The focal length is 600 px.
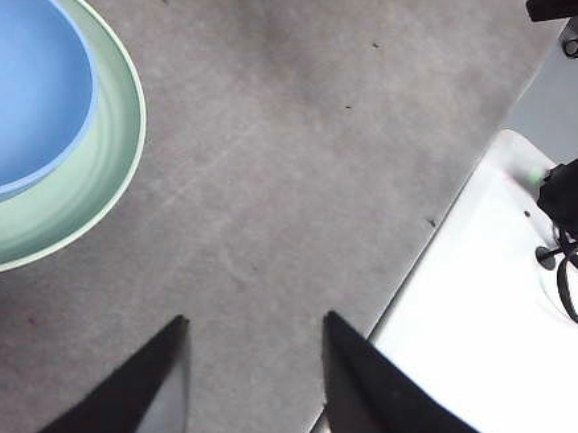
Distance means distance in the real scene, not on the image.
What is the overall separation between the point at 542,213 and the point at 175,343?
1.519ft

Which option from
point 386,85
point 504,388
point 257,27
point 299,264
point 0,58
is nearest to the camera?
point 0,58

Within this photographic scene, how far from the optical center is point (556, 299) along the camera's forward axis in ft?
1.551

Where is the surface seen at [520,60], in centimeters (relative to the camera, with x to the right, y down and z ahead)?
(22.6, -15.4, 59.6)

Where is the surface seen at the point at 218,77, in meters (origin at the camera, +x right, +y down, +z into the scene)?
(-0.048, -0.096, 0.407)

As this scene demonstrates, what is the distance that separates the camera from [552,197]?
50.2 cm

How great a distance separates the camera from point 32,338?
28.7 centimetres

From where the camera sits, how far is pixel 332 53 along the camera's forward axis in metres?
0.472

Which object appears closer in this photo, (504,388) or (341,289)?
(341,289)

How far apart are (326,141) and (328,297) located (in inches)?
4.60

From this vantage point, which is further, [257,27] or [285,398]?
[257,27]

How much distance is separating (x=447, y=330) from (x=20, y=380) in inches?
10.41

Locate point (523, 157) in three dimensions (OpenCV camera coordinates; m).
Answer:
(0.201, -0.051, 0.529)

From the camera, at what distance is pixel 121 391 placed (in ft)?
0.294

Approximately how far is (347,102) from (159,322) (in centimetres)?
22.9

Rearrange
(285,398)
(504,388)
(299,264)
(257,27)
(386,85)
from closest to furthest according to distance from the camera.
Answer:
1. (285,398)
2. (299,264)
3. (504,388)
4. (257,27)
5. (386,85)

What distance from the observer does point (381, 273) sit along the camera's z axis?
40.4 centimetres

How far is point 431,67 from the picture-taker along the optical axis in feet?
1.721

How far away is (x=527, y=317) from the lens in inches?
17.69

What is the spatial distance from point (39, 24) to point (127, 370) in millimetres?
263

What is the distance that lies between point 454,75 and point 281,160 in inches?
8.54

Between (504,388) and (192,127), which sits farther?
(504,388)

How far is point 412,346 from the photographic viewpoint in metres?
0.391
